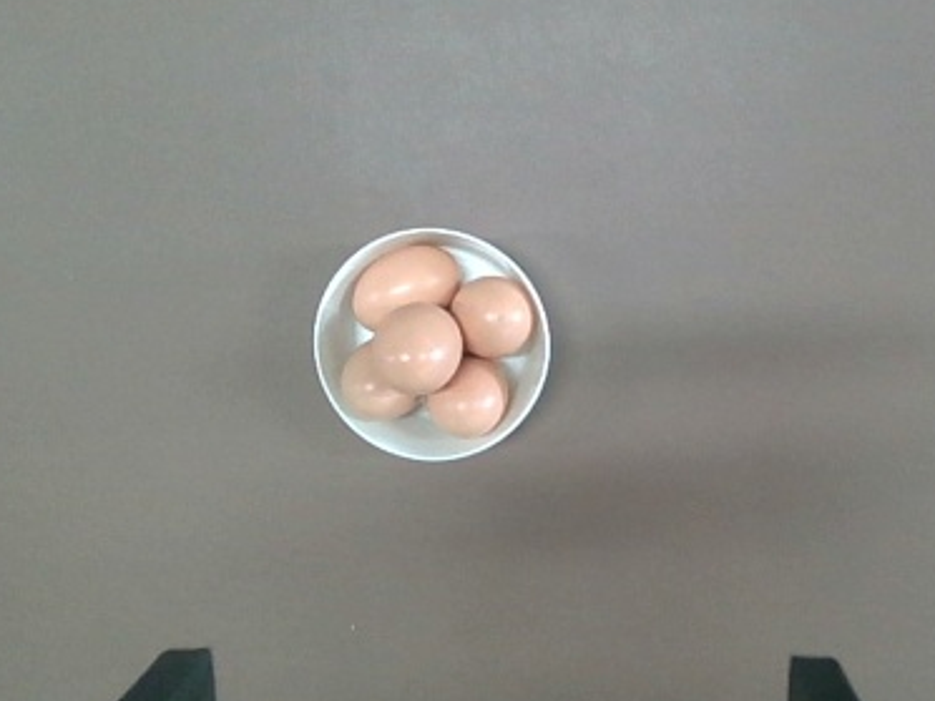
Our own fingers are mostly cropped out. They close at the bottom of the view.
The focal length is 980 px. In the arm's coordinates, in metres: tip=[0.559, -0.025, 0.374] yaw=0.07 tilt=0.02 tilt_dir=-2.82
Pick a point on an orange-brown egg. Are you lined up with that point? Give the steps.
Orange-brown egg: pixel (415, 347)
Where the gripper would land: (561, 352)
Gap right in the image ≈ -0.068 m
Gap up in the image ≈ 0.014 m
Image right, in the arm's axes = (cos(yaw), sin(yaw)) = (cos(0.07), sin(0.07)) = (0.998, 0.070)
Image up, in the arm's axes = (-sin(yaw), cos(yaw)) = (-0.070, 0.998)
Move = gap right × image right + gap up × image up = -0.068 × (0.998, 0.070) + 0.014 × (-0.070, 0.998) = (-0.069, 0.009) m
Target = tip + move = (0.559, -0.025) + (-0.069, 0.009) = (0.490, -0.016) m
Distance to move = √((-0.069)² + 0.009²) = 0.070 m
Lined up (within 0.02 m)? 0.070 ≥ 0.02, so no
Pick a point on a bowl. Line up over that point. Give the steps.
Bowl: pixel (410, 435)
Where the gripper would land: (561, 352)
Gap right in the image ≈ -0.078 m
Gap up in the image ≈ -0.037 m
Image right, in the arm's axes = (cos(yaw), sin(yaw)) = (cos(0.07), sin(0.07)) = (0.998, 0.070)
Image up, in the arm's axes = (-sin(yaw), cos(yaw)) = (-0.070, 0.998)
Move = gap right × image right + gap up × image up = -0.078 × (0.998, 0.070) + (-0.037) × (-0.070, 0.998) = (-0.075, -0.042) m
Target = tip + move = (0.559, -0.025) + (-0.075, -0.042) = (0.484, -0.067) m
Distance to move = √((-0.075)² + (-0.042)²) = 0.086 m
Lined up before the move (within 0.02 m)? 0.086 ≥ 0.02, so no
